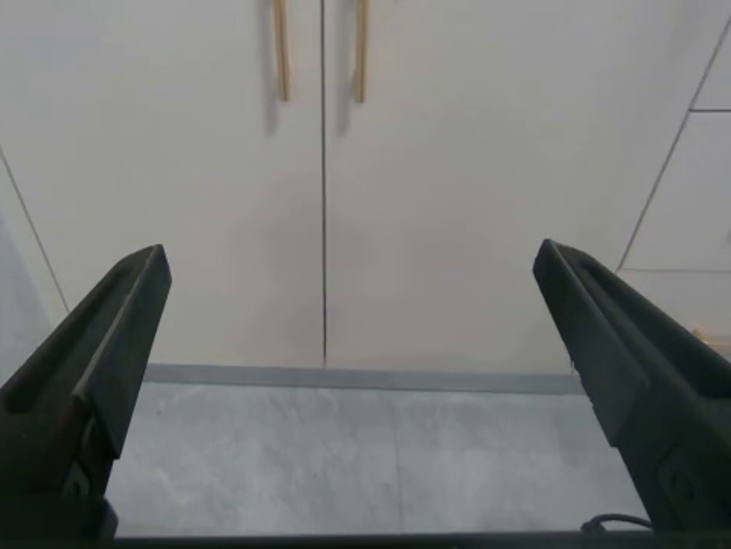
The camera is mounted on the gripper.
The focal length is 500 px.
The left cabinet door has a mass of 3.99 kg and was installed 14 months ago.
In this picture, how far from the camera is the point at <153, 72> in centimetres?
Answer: 52.8 cm
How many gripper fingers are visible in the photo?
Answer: There are two gripper fingers visible.
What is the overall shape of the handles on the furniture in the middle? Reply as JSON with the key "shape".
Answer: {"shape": "long, thin straight bar"}
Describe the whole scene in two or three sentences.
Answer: A pair of pale, plain cabinet doors with slim gold-toned handles stands closed above a grey floor. Two dark gripper fingers reach in from the left and right edges of the view. Part of a dark cable is visible near the bottom right, and more pale panels can be seen at the right edge.
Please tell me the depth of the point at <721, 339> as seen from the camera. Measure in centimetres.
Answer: 83.4 cm
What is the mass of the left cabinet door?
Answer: The left cabinet door has a mass of 3.99 kg.
